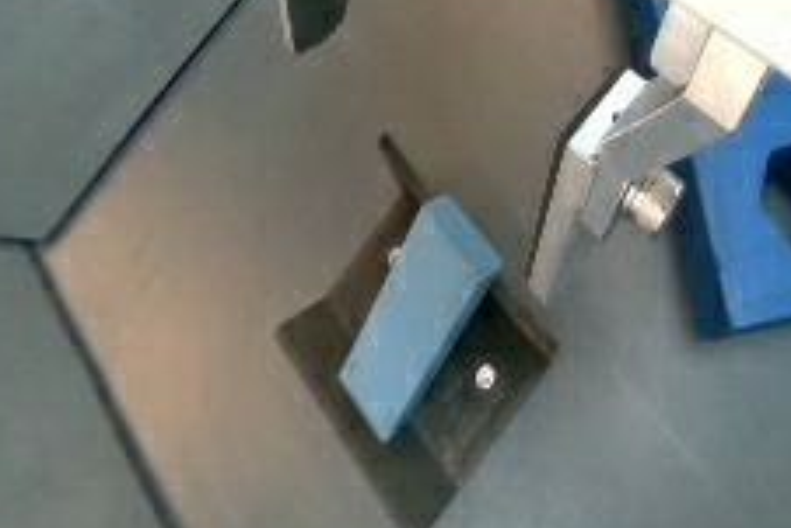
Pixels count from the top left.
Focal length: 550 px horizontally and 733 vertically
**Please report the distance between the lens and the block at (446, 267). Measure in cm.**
26.0

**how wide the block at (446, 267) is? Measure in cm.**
4.3

